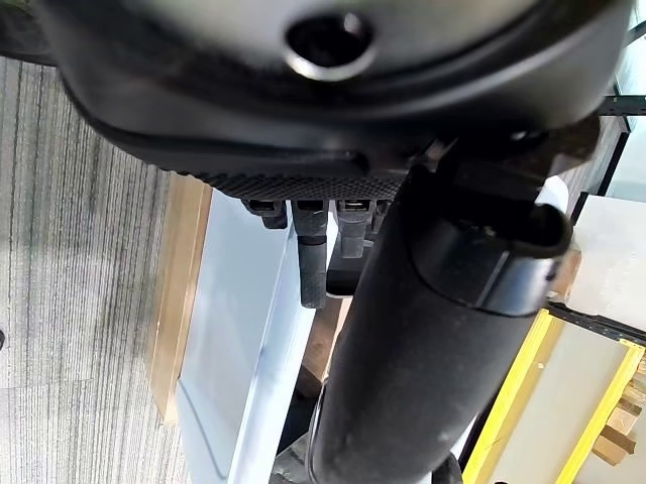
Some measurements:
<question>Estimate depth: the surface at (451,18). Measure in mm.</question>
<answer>40 mm</answer>
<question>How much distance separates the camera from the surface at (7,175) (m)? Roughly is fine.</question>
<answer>0.41 m</answer>
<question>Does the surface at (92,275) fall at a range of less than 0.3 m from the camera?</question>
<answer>no</answer>
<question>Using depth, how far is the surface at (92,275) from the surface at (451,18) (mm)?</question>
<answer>637 mm</answer>
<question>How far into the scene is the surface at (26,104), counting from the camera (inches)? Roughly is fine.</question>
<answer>16 in</answer>
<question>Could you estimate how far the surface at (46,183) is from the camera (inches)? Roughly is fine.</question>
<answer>17 in</answer>
